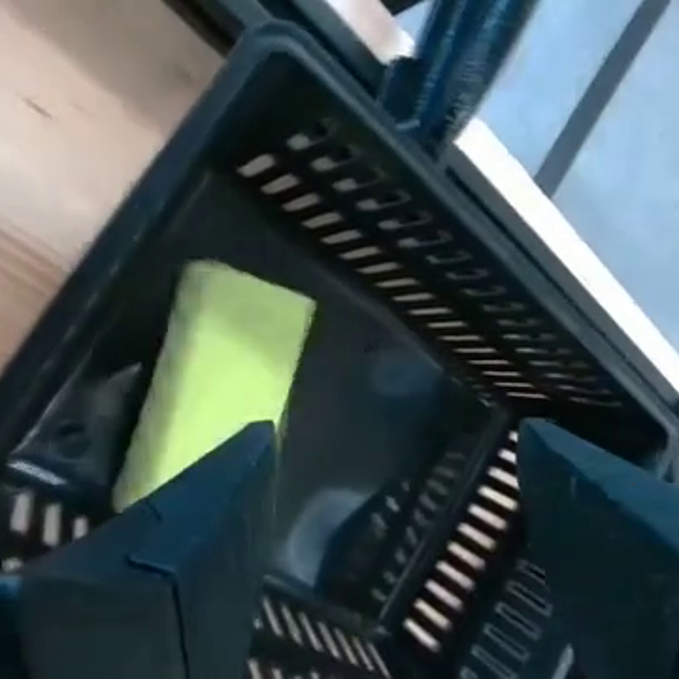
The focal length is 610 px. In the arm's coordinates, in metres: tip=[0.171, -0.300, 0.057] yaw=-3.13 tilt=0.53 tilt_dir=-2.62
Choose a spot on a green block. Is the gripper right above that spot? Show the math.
Green block: pixel (217, 380)
Going straight down, the gripper lands at: (297, 394)
Error right in the picture ≈ -0.020 m
Error up in the picture ≈ 0.005 m
Picture right, in the arm's axes = (cos(yaw), sin(yaw)) = (cos(-3.13), sin(-3.13)) = (-1.000, -0.012)
Picture up, in the arm's axes = (-sin(yaw), cos(yaw)) = (0.012, -1.000)
Move = error right * picture right + error up * picture up = -0.020 * (-1.000, -0.012) + 0.005 * (0.012, -1.000) = (0.020, -0.005) m
Goal = tip + move = (0.171, -0.300) + (0.020, -0.005) = (0.191, -0.305) m
Distance to move = sqrt(0.020^2 + (-0.005)^2) = 0.021 m
Lined up (within 0.02 m)? 0.021 >= 0.02, so no
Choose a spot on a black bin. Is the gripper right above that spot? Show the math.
Black bin: pixel (372, 248)
Going straight down, the gripper lands at: (297, 394)
Error right in the picture ≈ 0.018 m
Error up in the picture ≈ 0.036 m
Picture right, in the arm's axes = (cos(yaw), sin(yaw)) = (cos(-3.13), sin(-3.13)) = (-1.000, -0.012)
Picture up, in the arm's axes = (-sin(yaw), cos(yaw)) = (0.012, -1.000)
Move = error right * picture right + error up * picture up = 0.018 * (-1.000, -0.012) + 0.036 * (0.012, -1.000) = (-0.018, -0.036) m
Goal = tip + move = (0.171, -0.300) + (-0.018, -0.036) = (0.153, -0.336) m
Distance to move = sqrt((-0.018)^2 + (-0.036)^2) = 0.040 m
Lined up (within 0.02 m)? 0.040 >= 0.02, so no
